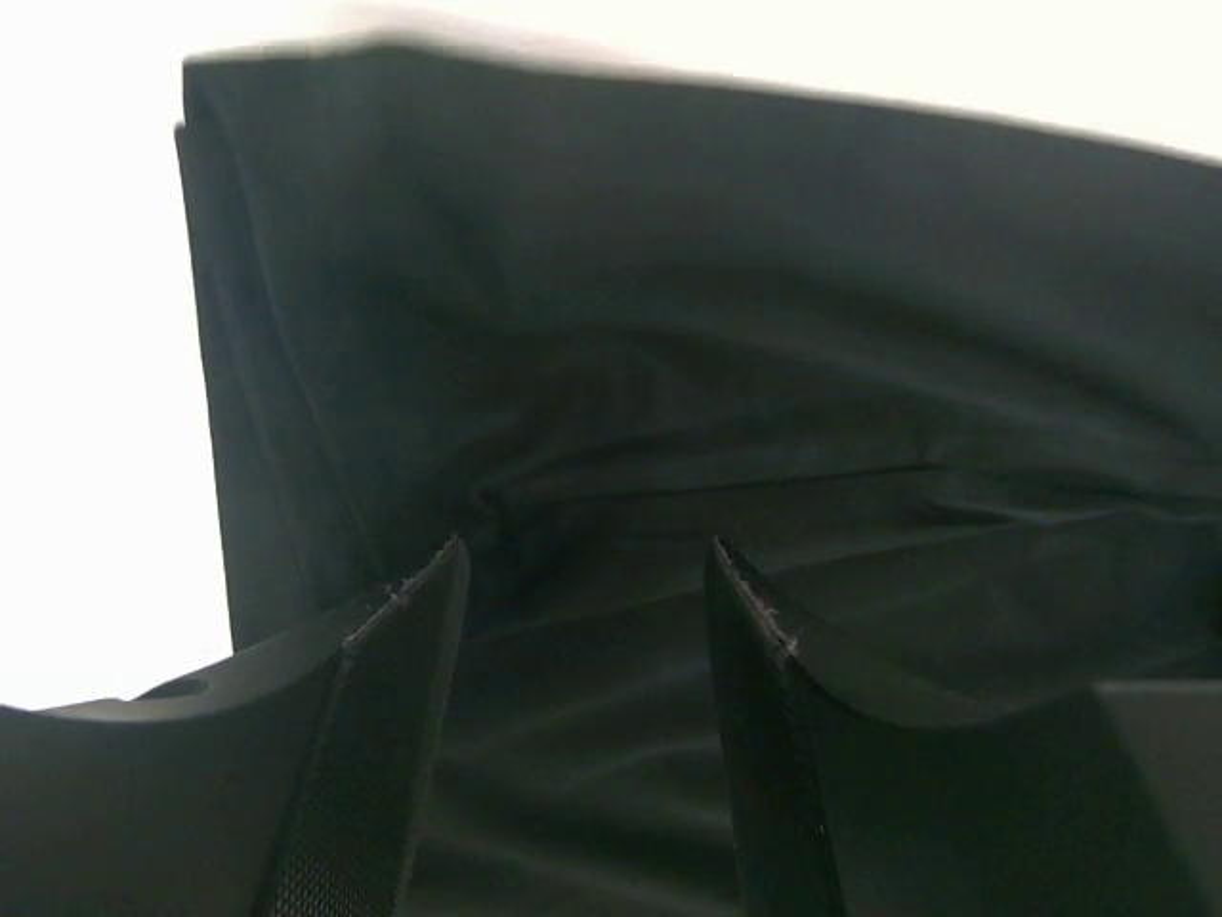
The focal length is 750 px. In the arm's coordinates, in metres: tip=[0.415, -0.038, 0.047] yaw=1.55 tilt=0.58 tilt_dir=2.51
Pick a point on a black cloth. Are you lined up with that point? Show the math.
Black cloth: pixel (587, 325)
Going straight down, the gripper lands at: (523, 460)
Offset right in the image ≈ 0.015 m
Offset up in the image ≈ 0.034 m
Image right, in the arm's axes = (cos(yaw), sin(yaw)) = (cos(1.55), sin(1.55)) = (0.021, 1.000)
Image up, in the arm's axes = (-sin(yaw), cos(yaw)) = (-1.000, 0.021)
Move = offset right * image right + offset up * image up = 0.015 * (0.021, 1.000) + 0.034 * (-1.000, 0.021) = (-0.034, 0.016) m
Goal = tip + move = (0.415, -0.038) + (-0.034, 0.016) = (0.381, -0.022) m
Length of the move = sqrt((-0.034)^2 + 0.016^2) = 0.038 m
Lined up (within 0.02 m)? 0.038 >= 0.02, so no
